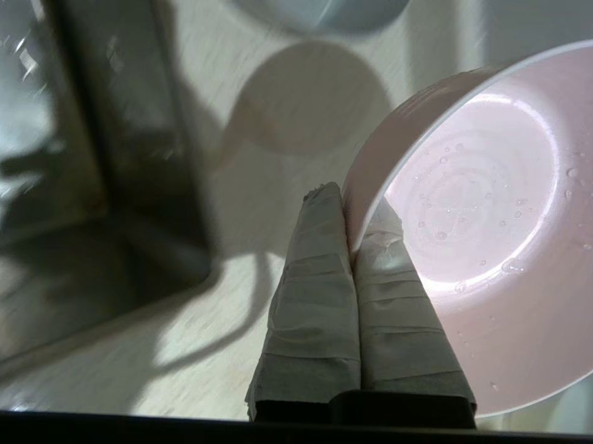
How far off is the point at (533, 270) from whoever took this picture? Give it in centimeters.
about 18.2 centimeters

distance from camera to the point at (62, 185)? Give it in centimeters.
about 35.5 centimeters

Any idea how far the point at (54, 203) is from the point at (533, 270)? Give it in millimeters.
about 368 millimeters

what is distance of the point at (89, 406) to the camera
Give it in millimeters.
about 192 millimeters

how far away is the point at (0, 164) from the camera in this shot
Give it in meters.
about 0.332 meters

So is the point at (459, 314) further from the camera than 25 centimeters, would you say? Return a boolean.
false

